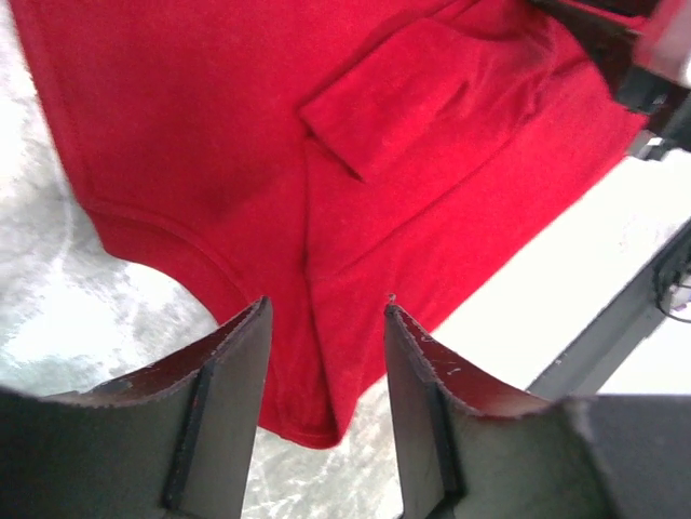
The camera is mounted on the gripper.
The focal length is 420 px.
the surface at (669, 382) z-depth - 703mm
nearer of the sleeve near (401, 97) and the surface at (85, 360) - the surface at (85, 360)
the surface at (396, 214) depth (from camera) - 269mm
